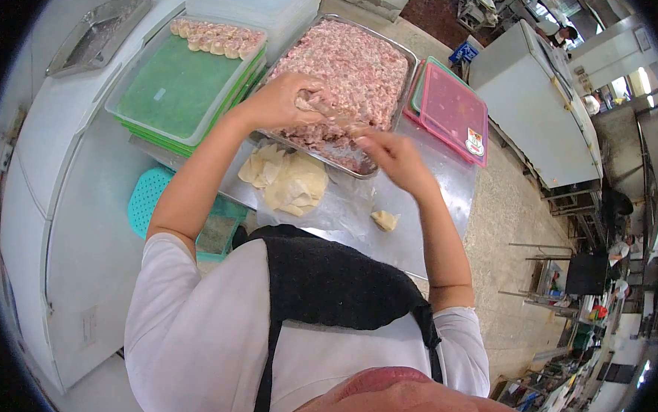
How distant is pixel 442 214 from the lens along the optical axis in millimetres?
314

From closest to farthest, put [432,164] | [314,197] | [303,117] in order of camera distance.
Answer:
[303,117]
[314,197]
[432,164]

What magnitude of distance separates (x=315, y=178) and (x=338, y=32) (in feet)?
1.455

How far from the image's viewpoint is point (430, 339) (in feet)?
0.692

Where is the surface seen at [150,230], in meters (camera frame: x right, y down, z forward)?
(-0.251, 0.034, 0.249)

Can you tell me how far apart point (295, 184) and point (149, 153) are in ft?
1.373

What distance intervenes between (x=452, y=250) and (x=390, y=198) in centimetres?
27.2

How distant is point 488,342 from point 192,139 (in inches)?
110.12

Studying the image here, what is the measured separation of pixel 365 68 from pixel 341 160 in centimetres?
26.7

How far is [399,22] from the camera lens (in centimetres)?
181.8

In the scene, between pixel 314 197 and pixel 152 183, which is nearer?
pixel 314 197

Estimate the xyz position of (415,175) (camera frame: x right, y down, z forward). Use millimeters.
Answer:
(120, -43, 301)

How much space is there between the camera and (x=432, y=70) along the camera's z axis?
24.29 inches

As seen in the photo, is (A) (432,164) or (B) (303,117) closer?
(B) (303,117)

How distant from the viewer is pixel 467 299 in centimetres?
31.6

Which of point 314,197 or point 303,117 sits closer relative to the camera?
point 303,117

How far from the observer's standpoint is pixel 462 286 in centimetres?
34.0

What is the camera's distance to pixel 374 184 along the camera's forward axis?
569mm

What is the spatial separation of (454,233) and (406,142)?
163 mm

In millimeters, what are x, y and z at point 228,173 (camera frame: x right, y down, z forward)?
(-232, -75, 491)

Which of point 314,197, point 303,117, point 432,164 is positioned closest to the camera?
point 303,117

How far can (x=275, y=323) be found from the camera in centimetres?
18.3

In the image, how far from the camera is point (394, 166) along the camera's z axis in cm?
30.9
